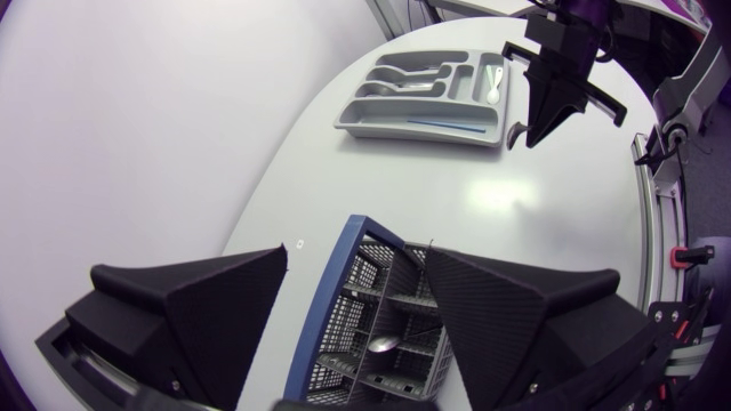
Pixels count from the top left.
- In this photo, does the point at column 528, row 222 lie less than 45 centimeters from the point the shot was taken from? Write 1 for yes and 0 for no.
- 1
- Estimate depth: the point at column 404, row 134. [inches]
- Maybe 19.5 inches.
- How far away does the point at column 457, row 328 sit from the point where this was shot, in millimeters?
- Around 74 millimeters.
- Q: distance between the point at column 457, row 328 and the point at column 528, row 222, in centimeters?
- Around 32.7 centimeters.
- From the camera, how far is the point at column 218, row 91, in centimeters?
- Somewhere near 59.0 centimeters.
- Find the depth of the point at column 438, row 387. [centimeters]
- 23.7 centimeters.
